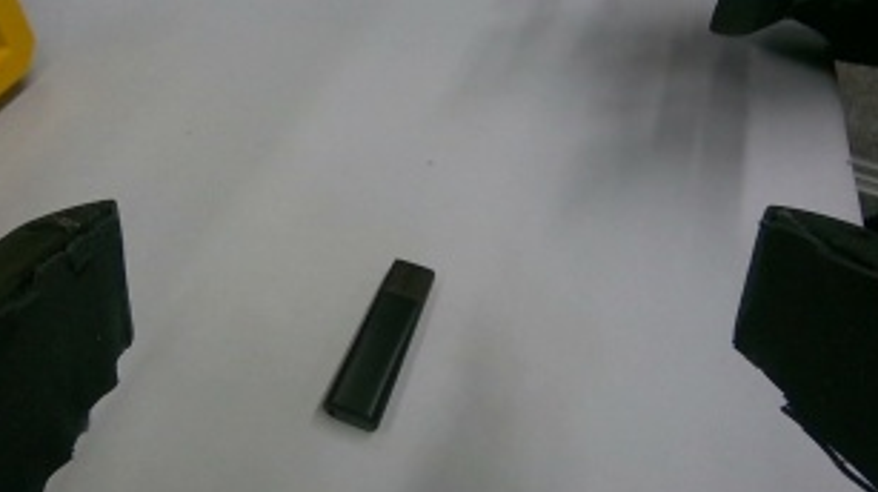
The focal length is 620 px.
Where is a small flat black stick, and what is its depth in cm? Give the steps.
Pixel: (378, 341)
Endpoints: (359, 333), (405, 355)
Size in pixels = √((405 - 359)² + (355 - 333)²) = 51 px
Physical size ≈ 1.7 cm
Depth = focal length × physical size / size in pixels = 620 × 1.7 / 51 = 20.7 cm
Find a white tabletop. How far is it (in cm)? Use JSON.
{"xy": [370, 75], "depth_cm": 30.8}
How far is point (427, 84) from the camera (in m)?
0.305
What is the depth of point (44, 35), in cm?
32.2
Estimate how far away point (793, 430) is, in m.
0.197
